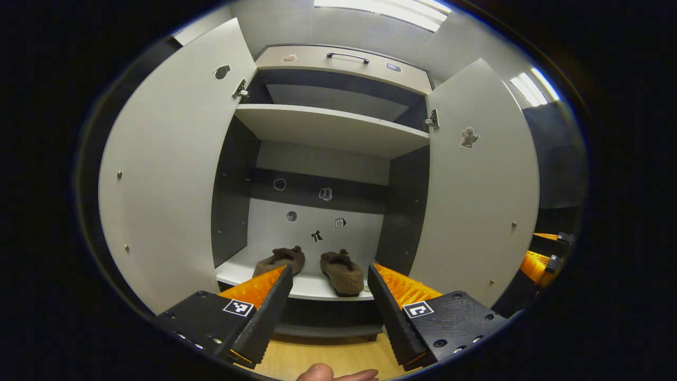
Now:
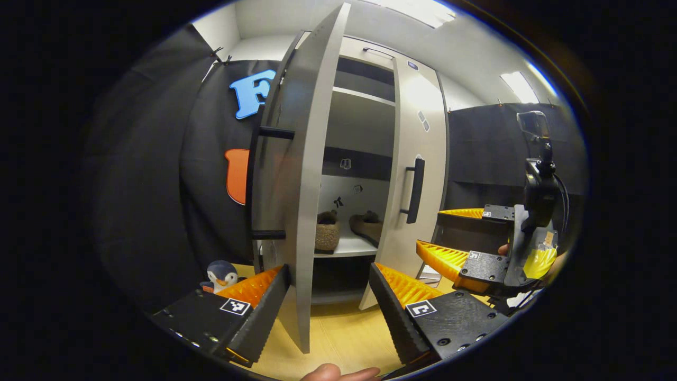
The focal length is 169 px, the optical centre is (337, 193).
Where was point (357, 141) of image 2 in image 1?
[340, 167]
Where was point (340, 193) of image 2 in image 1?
[318, 227]
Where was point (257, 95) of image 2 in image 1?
hidden
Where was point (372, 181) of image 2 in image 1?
[358, 214]
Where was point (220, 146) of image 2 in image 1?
hidden
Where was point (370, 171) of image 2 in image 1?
[354, 203]
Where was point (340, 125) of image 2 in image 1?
[320, 150]
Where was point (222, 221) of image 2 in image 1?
hidden
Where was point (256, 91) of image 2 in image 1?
hidden
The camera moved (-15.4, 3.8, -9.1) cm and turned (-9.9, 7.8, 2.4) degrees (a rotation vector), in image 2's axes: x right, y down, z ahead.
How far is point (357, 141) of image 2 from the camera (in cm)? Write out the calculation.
Same point in image 1: (340, 167)
Lens distortion: too large to triangulate
Depth by eye ~ 64.8 cm
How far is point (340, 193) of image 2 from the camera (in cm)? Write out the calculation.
Same point in image 1: (318, 227)
Lens distortion: small
Corrected for the turn = (318, 227) rotated by (9.9, -7.8, -2.4) degrees = (296, 199)
Shift in x = 296 - 340 = -44 px
Pixels from centre = 296 - 337 = -41 px
Depth = (focal length * move right - pixels from centre * move ahead) / shift = (169 * (-15.4) - (-41) * (-9.1)) / (-44) = (-2602.6 - 373.1) / (-44) = -2975.7 / (-44) = 67.6 cm
